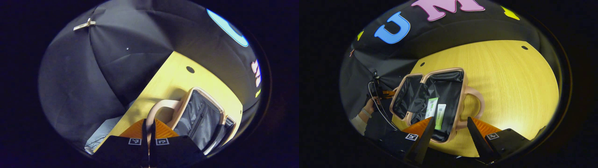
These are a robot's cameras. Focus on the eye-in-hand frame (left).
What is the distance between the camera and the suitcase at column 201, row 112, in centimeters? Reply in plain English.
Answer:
The suitcase at column 201, row 112 appears at a camera distance of 19.3 centimeters.
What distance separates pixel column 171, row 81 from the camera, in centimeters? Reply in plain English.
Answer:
The z-distance from the camera to pixel column 171, row 81 is 29.4 centimeters.
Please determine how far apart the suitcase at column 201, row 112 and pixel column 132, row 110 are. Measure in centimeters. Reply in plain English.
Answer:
The suitcase at column 201, row 112 and pixel column 132, row 110 sit about 22.6 centimeters from each other.
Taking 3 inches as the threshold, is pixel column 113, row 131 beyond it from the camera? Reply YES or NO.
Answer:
YES
